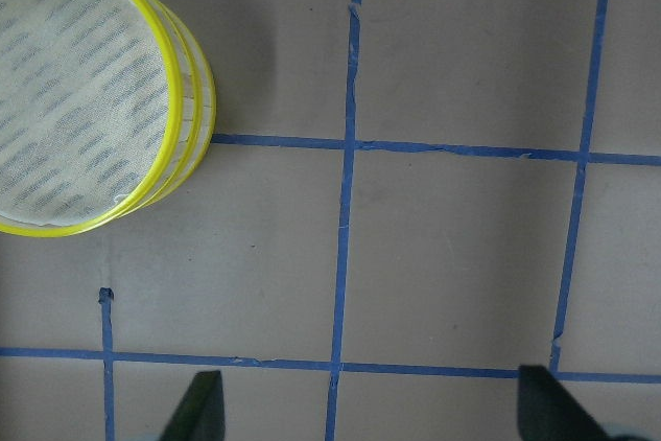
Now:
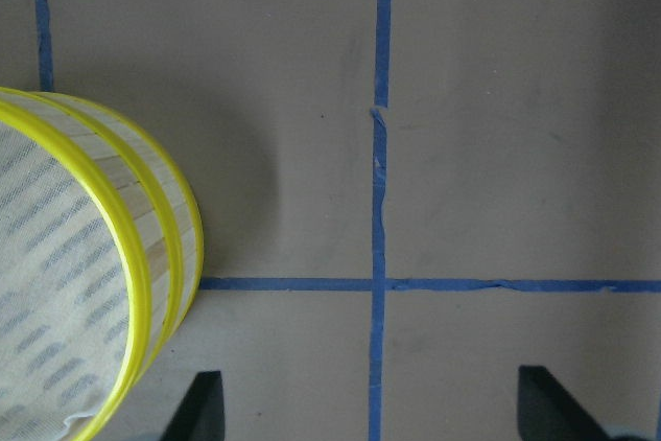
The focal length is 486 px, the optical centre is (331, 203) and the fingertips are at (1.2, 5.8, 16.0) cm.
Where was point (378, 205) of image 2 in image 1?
[351, 81]
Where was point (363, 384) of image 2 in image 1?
[335, 225]
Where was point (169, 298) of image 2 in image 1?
[193, 121]
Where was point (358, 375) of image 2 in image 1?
[331, 218]
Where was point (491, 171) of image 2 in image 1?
[438, 58]
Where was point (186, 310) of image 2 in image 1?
[201, 155]
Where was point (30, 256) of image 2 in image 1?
[95, 80]
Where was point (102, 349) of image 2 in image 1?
[143, 152]
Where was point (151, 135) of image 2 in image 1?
[181, 19]
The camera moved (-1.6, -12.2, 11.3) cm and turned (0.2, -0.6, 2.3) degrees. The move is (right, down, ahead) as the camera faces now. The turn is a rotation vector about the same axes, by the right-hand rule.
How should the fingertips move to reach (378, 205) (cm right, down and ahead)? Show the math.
Same point in image 1: (351, 81)
Lens distortion: small
With the camera's turn undone = (351, 81) rotated by (-0.2, 0.6, -2.3) degrees = (351, 82)
Parallax in y = 82 - 205 = -123 px
Pixels from centre = 82 - 203 = -121 px
Depth = (focal length * move down - pixels from centre * move ahead) / parallax = (486 * (-12.2) - (-121) * 11.3) / (-123) = (-5929.2 - (-1367.3)) / (-123) = -4561.9 / (-123) = 37.1 cm
Right of the camera = (x - centre x) * depth / focal length = (378 - 331) * 37.1 / 486 = 3.6 cm
Down from the camera = (y - centre y) * depth / focal length = (205 - 203) * 37.1 / 486 = 0.2 cm
From the fingertips = (right, down, depth) - fingertips = (3.6, 0.2, 37.1) - (1.2, 5.8, 16.0) = (2.4, -5.6, 21.1) cm
Between the fingers? no
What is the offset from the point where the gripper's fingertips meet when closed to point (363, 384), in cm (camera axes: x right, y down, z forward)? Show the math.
Same point in image 1: (335, 225)
Lens distortion: small
With the camera's turn undone = (335, 225) rotated by (-0.2, 0.6, -2.3) degrees = (341, 226)
Parallax in y = 226 - 384 = -158 px
Pixels from centre = 226 - 203 = 23 px
Depth = (focal length * move down - pixels from centre * move ahead) / parallax = (486 * (-12.2) - 23 * 11.3) / (-158) = (-5929.2 - 259.9) / (-158) = -6189.1 / (-158) = 39.2 cm
Right of the camera = (x - centre x) * depth / focal length = (363 - 331) * 39.2 / 486 = 2.6 cm
Down from the camera = (y - centre y) * depth / focal length = (384 - 203) * 39.2 / 486 = 14.6 cm
From the fingertips = (right, down, depth) - fingertips = (2.6, 14.6, 39.2) - (1.2, 5.8, 16.0) = (1.4, 8.8, 23.2) cm
Between the fingers? no
